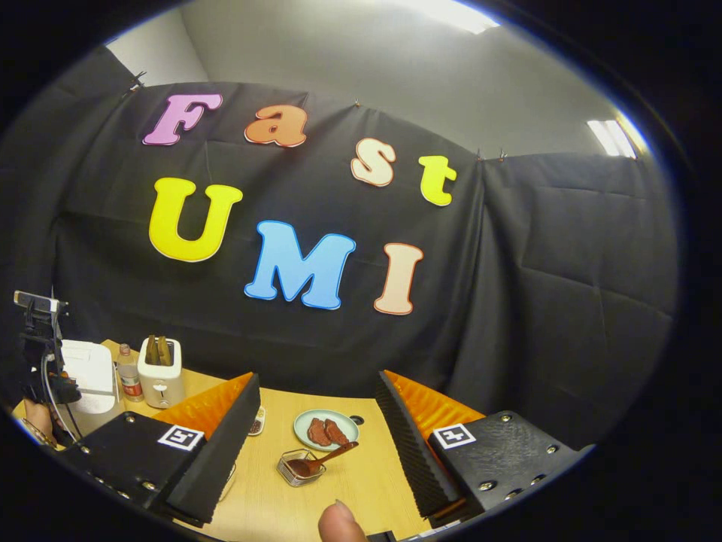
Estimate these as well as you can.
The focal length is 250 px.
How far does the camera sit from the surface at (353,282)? It's about 87 cm away.
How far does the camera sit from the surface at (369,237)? It's about 88 cm away.
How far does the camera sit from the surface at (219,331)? It's about 73 cm away.
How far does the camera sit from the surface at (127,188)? It's about 51 cm away.
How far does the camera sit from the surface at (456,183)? It's about 103 cm away.
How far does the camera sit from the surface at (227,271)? It's about 71 cm away.
